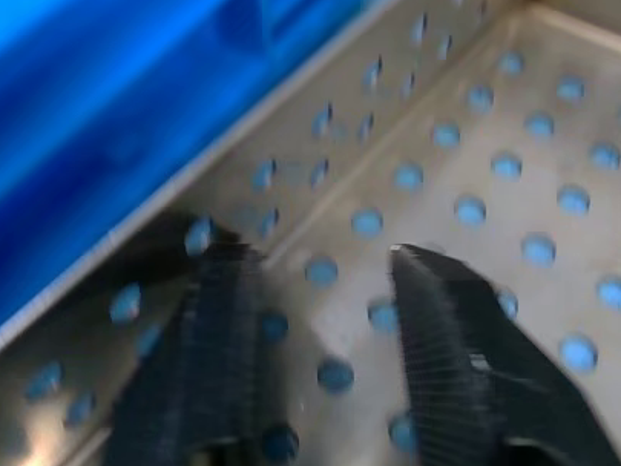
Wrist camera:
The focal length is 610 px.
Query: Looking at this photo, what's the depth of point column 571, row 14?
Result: 16.0 centimetres
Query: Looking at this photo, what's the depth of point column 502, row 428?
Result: 6.4 centimetres
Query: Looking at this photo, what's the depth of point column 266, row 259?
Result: 12.3 centimetres
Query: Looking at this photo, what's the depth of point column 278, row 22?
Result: 13.0 centimetres
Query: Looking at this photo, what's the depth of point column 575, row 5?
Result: 15.8 centimetres
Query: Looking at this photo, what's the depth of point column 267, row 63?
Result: 13.2 centimetres
